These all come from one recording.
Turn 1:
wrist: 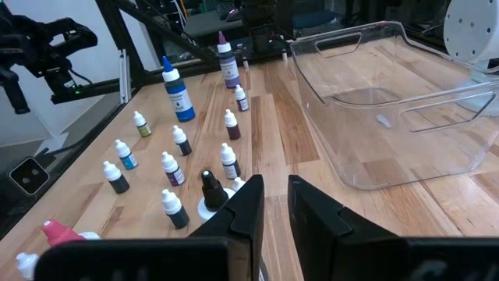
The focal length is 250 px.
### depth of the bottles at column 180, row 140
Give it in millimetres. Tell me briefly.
The bottles at column 180, row 140 sits about 367 millimetres away.

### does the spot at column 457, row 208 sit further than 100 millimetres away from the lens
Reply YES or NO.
YES.

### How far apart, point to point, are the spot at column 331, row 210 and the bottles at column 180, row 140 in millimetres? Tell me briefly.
Around 323 millimetres, point to point.

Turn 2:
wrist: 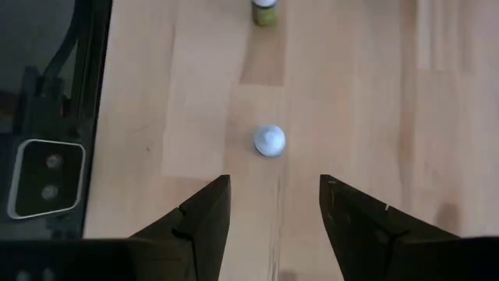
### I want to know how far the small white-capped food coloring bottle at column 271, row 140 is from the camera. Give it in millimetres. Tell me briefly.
That's 145 millimetres.

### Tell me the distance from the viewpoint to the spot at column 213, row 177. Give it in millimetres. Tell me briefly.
The spot at column 213, row 177 sits about 177 millimetres away.

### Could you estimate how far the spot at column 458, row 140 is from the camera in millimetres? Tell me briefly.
The spot at column 458, row 140 sits about 174 millimetres away.

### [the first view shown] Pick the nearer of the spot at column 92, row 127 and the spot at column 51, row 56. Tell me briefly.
Going with the spot at column 92, row 127.

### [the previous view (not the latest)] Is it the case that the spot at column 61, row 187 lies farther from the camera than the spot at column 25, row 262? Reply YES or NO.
YES.

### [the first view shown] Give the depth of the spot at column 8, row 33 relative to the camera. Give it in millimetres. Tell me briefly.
Roughly 640 millimetres.

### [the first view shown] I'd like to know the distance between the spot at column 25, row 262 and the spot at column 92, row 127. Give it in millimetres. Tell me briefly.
It comes to 430 millimetres.

